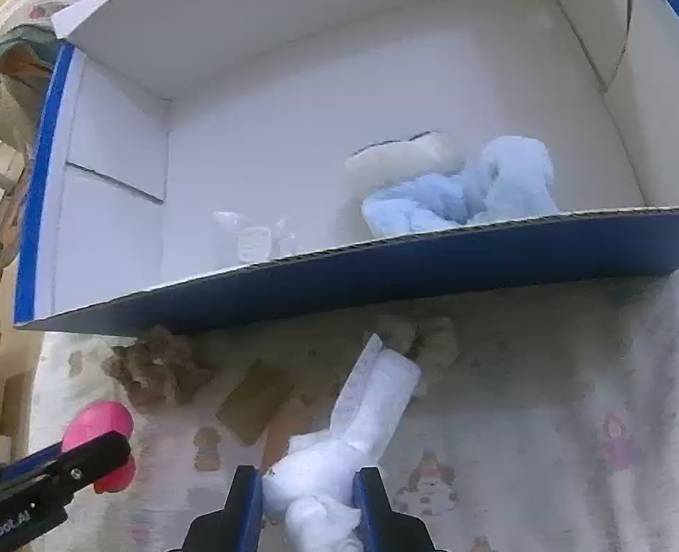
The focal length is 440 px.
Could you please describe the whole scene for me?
An open box with a white interior and blue outer sides sits on a pale, patterned cloth, with soft light blue and white items and a small clear plastic item inside it. In front of the box, a black gripper holds a bundled white item, while a brown crumpled item and a flat tan item lie nearby on the cloth. At the left edge, part of another black tool is visible next to something bright pink.

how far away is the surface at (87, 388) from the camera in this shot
11.9 inches

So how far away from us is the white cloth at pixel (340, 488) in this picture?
4.6 inches

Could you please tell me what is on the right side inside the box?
A fluffy light blue and white item

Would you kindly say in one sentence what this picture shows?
A gripper is holding a white bundled item in front of an open box that has a few soft and plastic items inside.

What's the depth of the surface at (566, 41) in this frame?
8.8 inches

